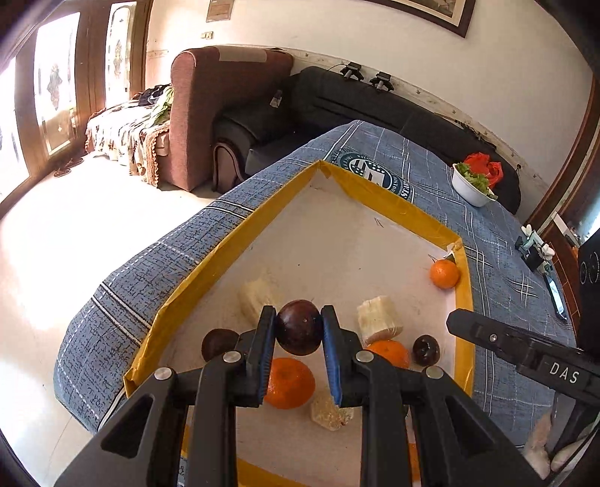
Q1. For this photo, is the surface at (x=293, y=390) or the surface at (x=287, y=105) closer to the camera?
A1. surface at (x=293, y=390)

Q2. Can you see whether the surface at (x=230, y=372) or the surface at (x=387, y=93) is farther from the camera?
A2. surface at (x=387, y=93)

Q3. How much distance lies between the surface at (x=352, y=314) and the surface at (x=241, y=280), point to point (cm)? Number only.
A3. 9.9

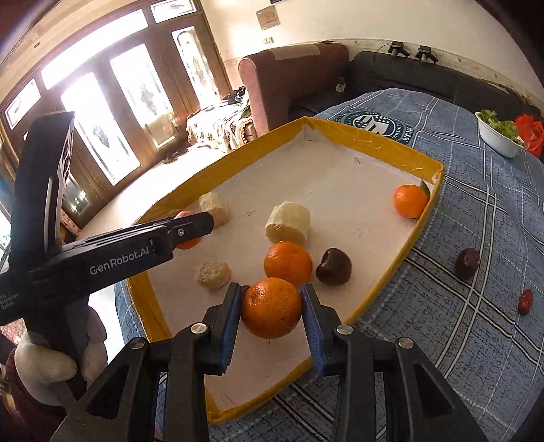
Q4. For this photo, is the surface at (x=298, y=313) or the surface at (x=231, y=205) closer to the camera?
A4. surface at (x=298, y=313)

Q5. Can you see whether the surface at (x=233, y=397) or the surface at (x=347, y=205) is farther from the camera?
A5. surface at (x=347, y=205)

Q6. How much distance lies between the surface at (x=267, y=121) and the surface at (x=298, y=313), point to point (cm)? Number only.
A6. 136.4

